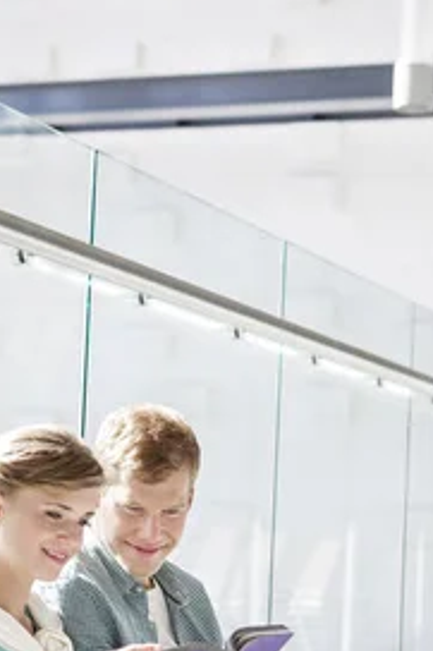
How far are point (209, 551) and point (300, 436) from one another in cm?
53

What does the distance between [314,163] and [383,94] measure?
1.24 ft

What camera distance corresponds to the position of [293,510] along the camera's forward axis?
4051mm

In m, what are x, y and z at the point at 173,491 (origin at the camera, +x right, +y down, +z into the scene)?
(-0.07, 0.26, 2.83)

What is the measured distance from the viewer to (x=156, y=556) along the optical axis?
9.27ft

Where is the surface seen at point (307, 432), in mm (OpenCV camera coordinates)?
(210, 246, 4113)

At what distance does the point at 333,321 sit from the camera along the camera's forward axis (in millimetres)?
4178

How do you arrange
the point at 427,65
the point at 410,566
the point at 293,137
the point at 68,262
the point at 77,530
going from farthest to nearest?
the point at 293,137 > the point at 410,566 > the point at 427,65 > the point at 68,262 > the point at 77,530

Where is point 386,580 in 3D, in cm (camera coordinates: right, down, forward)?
(45, 67, 465)

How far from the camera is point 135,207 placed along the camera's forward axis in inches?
130

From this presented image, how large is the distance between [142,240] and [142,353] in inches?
8.4

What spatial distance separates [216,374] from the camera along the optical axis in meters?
3.68

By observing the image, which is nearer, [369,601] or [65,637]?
[65,637]

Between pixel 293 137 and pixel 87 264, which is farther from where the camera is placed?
pixel 293 137

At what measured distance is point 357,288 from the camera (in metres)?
4.32

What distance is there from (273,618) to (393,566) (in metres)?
0.86

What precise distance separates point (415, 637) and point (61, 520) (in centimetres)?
249

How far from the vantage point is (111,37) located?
281 inches

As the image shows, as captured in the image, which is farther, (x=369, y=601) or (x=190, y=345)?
(x=369, y=601)

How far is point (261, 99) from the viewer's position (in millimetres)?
6823

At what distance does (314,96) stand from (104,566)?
164 inches

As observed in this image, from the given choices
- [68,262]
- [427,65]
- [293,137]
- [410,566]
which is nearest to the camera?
[68,262]

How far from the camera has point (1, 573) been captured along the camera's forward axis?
2579 millimetres
